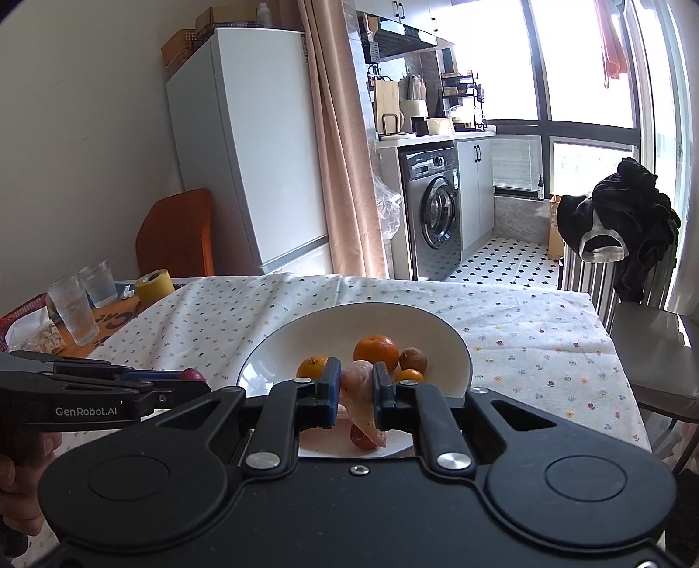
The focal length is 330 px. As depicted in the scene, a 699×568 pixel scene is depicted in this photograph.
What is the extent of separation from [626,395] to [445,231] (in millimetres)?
1837

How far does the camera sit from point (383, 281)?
1.656ft

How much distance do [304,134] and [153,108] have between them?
0.746 meters

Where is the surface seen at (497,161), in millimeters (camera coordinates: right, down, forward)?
(1187, -1087, 2467)

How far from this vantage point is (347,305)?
1.211 feet

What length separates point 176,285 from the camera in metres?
0.627

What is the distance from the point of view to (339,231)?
1.306 m

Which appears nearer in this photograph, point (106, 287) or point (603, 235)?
point (106, 287)

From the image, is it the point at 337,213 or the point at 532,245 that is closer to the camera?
the point at 337,213

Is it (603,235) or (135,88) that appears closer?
(603,235)

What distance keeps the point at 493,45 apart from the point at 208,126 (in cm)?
243.9

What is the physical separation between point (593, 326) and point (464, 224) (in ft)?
6.494

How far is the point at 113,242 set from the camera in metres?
1.093

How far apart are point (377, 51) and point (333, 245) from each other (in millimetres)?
1102

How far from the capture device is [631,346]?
25.33 inches

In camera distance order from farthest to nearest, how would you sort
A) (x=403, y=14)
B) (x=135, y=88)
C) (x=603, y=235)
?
(x=403, y=14) → (x=135, y=88) → (x=603, y=235)

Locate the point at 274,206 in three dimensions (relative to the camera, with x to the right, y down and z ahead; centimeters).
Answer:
(-29.7, -28.7, 109.3)

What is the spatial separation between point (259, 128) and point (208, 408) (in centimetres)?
110.1

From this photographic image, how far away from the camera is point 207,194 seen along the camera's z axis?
3.642 ft

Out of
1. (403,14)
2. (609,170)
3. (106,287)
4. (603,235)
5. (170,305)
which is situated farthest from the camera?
(609,170)

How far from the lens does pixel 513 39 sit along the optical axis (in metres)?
1.845

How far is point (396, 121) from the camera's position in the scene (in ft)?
5.312

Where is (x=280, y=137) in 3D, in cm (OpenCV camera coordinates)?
(-27.6, -53.2, 104.1)
